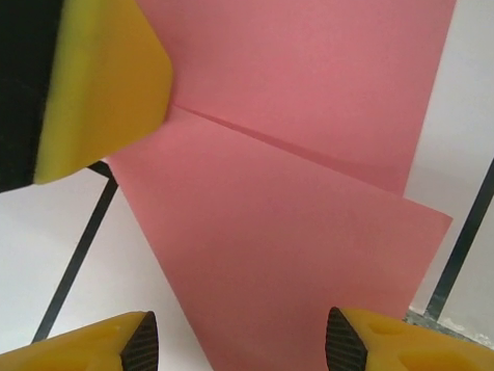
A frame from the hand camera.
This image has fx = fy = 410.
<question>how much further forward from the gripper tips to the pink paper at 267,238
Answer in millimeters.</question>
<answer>Approximately 32 mm</answer>
